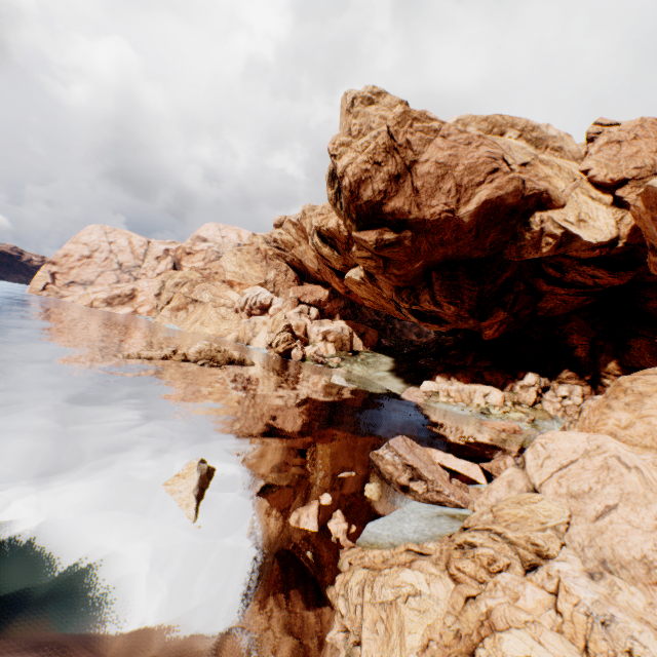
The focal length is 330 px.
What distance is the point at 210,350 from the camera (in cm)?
4162

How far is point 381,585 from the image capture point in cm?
775

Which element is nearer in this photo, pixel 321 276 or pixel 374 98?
pixel 374 98

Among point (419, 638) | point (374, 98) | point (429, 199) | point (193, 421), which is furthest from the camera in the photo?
point (374, 98)

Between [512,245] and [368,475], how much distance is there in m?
32.6

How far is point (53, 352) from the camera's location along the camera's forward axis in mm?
31500

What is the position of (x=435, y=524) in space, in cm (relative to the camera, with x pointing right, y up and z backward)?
(437, -796, -1337)

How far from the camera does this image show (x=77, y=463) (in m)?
13.6

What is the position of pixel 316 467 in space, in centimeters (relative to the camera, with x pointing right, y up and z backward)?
(-63, -746, -1762)

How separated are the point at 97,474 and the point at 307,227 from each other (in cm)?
6247

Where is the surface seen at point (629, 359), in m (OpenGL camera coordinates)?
(37.60, -3.91, -41.00)

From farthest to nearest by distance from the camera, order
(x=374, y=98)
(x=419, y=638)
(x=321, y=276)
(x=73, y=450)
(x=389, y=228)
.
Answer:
(x=321, y=276), (x=374, y=98), (x=389, y=228), (x=73, y=450), (x=419, y=638)

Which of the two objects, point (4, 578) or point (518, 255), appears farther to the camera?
point (518, 255)

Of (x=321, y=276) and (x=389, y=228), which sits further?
(x=321, y=276)

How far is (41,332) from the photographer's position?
40.5 m

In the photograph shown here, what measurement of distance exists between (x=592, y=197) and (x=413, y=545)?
42373 millimetres

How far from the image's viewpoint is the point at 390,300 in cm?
5422

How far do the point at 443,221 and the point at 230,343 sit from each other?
1962 inches

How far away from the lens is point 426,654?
6.31 meters

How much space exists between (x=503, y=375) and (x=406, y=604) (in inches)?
1777

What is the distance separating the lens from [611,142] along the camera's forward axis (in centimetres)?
3822

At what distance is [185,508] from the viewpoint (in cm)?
1188

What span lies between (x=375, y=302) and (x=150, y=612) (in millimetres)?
58371
